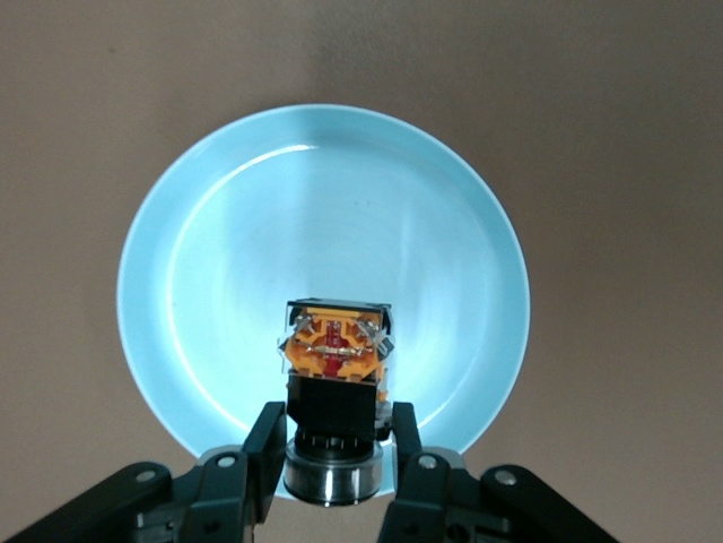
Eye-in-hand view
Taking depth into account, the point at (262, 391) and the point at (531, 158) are 6.7 in apart.
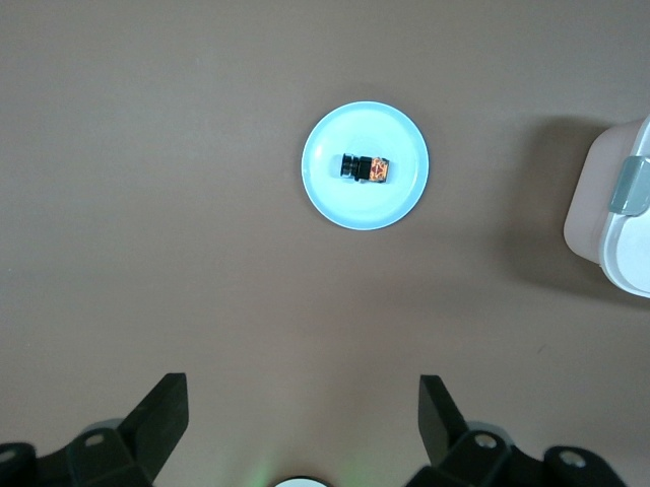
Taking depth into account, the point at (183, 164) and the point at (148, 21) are 8.2 in apart.
